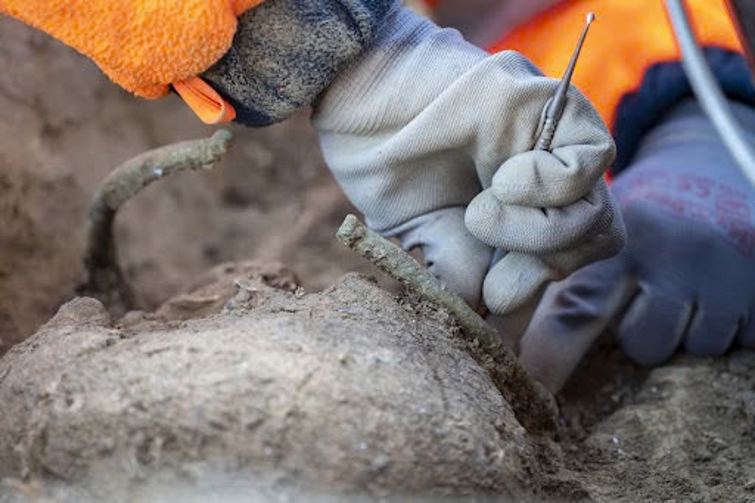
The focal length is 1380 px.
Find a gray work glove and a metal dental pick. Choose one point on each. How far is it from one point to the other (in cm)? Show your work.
Gray work glove: at (466, 152), depth ≈ 65.0 cm
Metal dental pick: at (561, 95), depth ≈ 61.4 cm
Gap in the image plane ≈ 4.6 cm
Depth gap = 65.0 - 61.4 = 3.6 cm
Total distance = √(gap in the image plane² + depth gap²) = √(4.6² + 3.6²) = 5.8 cm
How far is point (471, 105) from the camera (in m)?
0.62
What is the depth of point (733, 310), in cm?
74.7
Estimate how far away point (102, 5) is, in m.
0.57
